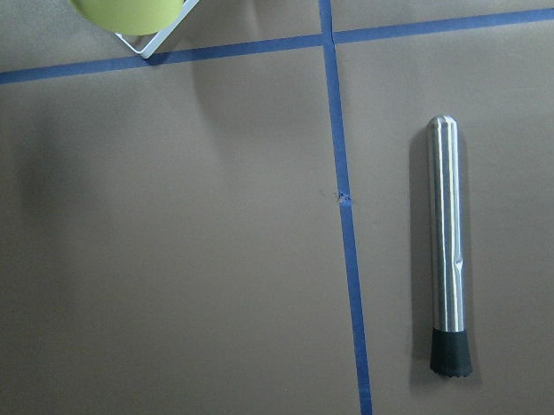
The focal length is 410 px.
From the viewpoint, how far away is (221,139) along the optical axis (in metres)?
0.35

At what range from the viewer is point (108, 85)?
35.0cm

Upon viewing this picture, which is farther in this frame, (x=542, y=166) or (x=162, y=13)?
(x=542, y=166)

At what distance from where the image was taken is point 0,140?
352 mm

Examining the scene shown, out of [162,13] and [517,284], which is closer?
[162,13]

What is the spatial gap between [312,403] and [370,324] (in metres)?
0.09

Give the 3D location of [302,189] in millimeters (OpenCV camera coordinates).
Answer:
(21, -15, 350)

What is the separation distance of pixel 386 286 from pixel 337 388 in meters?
0.10

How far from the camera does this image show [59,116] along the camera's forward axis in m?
0.35

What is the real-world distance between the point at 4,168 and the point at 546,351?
0.49m

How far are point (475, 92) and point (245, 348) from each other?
11.45 inches

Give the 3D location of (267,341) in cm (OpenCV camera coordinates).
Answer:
(-0.8, 11.5, 35.3)

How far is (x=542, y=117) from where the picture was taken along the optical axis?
0.34 metres

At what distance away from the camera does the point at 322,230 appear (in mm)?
350

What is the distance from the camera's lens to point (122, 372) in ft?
1.17

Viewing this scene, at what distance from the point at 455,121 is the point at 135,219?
27.7 cm

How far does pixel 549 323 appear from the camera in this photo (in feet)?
1.15

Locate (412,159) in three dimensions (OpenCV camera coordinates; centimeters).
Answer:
(11.4, -4.1, 34.8)

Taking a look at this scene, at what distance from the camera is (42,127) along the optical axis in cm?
35.2

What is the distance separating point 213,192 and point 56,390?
0.22 metres
